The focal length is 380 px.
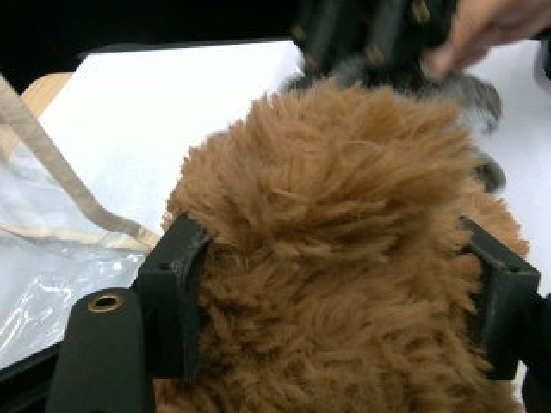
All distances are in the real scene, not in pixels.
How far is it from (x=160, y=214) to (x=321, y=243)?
244 millimetres

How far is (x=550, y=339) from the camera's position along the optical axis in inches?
2.42

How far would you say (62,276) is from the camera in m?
0.281

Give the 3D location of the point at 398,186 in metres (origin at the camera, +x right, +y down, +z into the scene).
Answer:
(0.024, -0.004, 0.072)

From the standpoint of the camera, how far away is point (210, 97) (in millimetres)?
370

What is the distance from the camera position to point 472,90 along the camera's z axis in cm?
18.3

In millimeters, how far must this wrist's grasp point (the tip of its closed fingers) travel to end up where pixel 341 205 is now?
41

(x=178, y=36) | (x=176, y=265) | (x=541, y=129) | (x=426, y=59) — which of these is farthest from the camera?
(x=178, y=36)

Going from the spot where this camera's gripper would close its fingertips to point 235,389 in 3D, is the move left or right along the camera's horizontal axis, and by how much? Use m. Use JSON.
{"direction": "left", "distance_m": 0.021}

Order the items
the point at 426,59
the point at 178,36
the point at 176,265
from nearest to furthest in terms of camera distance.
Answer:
the point at 176,265 < the point at 426,59 < the point at 178,36

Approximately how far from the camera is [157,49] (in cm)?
44.6

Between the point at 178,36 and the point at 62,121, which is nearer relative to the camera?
the point at 62,121

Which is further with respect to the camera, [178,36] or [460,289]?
[178,36]

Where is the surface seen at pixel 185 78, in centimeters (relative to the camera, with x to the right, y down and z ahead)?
(-9.5, -13.6, 39.8)

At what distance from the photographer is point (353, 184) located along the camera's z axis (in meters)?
0.073

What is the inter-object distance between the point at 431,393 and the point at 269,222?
0.149ft

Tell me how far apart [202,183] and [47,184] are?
1.035 feet

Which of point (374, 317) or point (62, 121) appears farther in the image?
point (62, 121)

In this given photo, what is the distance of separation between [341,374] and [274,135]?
0.171 ft

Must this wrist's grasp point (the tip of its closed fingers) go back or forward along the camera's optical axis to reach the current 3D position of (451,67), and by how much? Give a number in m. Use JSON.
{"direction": "forward", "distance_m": 0.064}

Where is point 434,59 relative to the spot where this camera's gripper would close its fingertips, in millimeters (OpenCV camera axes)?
(61, -76, 57)

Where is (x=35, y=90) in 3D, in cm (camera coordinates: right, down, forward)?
(-29.7, -14.4, 46.8)

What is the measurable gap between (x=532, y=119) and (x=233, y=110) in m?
0.249

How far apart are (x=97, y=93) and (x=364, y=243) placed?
1.378 ft

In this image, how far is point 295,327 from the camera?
0.247 ft

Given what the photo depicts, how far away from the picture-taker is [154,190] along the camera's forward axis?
31.3cm

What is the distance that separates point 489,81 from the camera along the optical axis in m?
0.307
